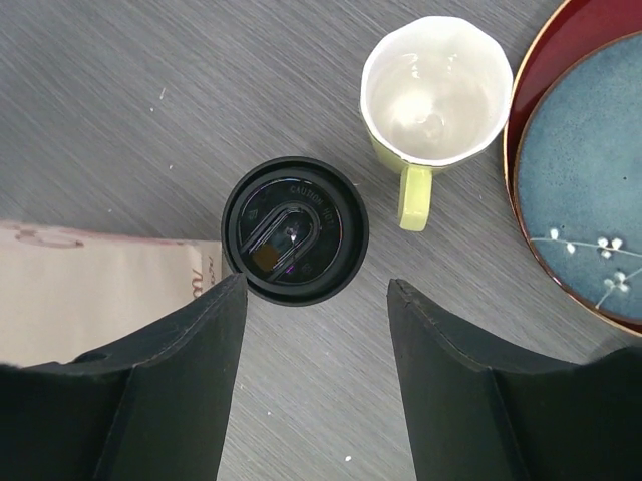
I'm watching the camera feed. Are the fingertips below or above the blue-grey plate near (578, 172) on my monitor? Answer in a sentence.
The fingertips appear below the blue-grey plate near (578, 172) in the photo.

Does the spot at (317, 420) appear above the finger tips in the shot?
No.

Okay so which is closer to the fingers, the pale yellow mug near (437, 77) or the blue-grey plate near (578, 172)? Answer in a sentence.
The pale yellow mug is the nearer one.

